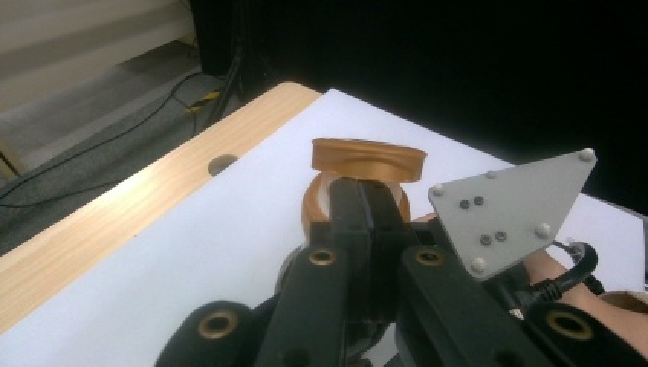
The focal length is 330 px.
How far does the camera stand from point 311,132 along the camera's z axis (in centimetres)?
51.6

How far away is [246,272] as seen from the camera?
34.7cm

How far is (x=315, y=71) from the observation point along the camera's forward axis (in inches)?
44.13

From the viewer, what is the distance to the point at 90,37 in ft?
4.130

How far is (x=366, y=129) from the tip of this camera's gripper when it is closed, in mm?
434

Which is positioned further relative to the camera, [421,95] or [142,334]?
[421,95]

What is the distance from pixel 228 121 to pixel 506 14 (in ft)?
1.976

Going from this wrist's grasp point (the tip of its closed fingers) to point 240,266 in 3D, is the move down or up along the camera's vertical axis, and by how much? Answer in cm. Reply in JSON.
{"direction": "down", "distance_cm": 8.0}

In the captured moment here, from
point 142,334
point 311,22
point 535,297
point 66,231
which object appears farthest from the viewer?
point 311,22

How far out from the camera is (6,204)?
1151 mm

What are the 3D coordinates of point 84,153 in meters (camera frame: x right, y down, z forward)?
(-0.977, -0.123, 1.343)

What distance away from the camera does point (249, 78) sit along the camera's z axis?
4.834 feet

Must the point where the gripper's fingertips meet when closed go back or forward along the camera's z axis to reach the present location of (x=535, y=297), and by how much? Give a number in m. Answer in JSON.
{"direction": "forward", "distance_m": 0.019}

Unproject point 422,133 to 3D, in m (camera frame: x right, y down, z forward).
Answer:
(0.160, -0.081, 0.539)

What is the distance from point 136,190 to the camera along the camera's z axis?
433 millimetres

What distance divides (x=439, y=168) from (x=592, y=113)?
1.474 ft

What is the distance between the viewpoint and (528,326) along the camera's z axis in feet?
0.185

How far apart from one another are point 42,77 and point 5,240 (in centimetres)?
57.5

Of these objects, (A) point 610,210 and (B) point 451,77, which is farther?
(B) point 451,77

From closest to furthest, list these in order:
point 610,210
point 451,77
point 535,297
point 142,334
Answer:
point 535,297 < point 142,334 < point 610,210 < point 451,77

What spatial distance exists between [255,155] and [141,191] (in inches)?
6.16

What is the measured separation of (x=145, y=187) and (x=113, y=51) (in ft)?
4.067

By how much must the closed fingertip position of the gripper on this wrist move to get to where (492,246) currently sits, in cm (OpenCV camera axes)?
(6.4, 2.0, 3.0)

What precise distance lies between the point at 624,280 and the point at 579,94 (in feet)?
1.487

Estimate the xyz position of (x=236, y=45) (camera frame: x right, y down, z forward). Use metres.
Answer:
(-0.363, -0.571, 1.362)

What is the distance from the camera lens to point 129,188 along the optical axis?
43.4 centimetres

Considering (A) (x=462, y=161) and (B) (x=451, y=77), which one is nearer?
(A) (x=462, y=161)
